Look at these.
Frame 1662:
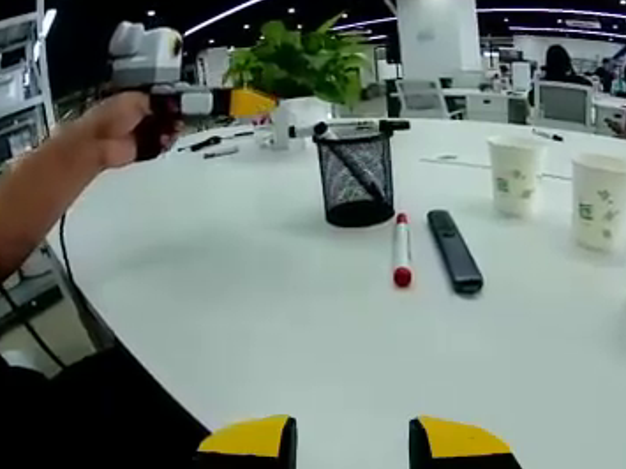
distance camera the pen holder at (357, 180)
38.3 centimetres.
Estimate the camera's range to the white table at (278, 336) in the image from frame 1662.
24.8 centimetres.
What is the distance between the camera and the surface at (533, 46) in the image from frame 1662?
480.2 centimetres.
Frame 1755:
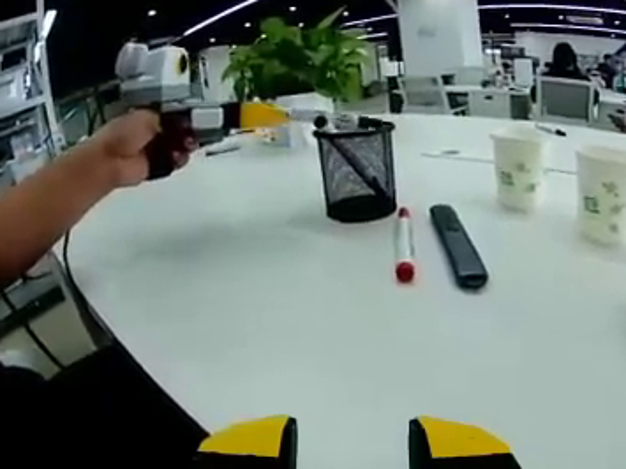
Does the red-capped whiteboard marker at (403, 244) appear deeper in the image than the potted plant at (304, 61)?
No.
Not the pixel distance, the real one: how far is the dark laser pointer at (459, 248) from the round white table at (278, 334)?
15.9 centimetres.
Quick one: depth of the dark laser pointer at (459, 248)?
28.4 centimetres.
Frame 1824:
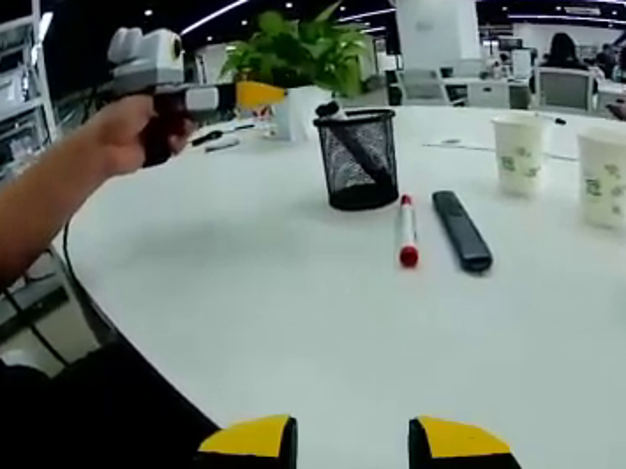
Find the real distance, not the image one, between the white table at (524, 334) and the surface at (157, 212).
51.4 centimetres.
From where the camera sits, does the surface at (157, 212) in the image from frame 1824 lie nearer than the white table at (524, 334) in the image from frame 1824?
No.
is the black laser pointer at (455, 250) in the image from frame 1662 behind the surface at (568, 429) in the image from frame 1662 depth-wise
Yes.
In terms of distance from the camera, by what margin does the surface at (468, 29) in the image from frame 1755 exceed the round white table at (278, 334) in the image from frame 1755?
420.0 centimetres.
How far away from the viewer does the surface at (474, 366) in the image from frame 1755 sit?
18.2 centimetres.
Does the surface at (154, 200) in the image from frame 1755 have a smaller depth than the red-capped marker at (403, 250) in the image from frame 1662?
No.
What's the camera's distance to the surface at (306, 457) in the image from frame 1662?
15.4 centimetres.
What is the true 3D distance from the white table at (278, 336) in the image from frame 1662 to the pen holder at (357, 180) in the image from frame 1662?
19.8 centimetres.
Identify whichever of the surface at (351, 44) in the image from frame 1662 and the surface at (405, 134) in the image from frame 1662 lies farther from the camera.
The surface at (405, 134) in the image from frame 1662.
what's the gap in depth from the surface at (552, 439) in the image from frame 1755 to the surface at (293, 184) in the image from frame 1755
45.5 centimetres.
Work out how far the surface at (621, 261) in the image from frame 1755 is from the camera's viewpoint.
24.0 centimetres.
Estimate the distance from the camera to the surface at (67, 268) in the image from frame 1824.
40.5 centimetres.
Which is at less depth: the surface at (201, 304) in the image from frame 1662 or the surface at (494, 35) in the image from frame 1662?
The surface at (201, 304) in the image from frame 1662.
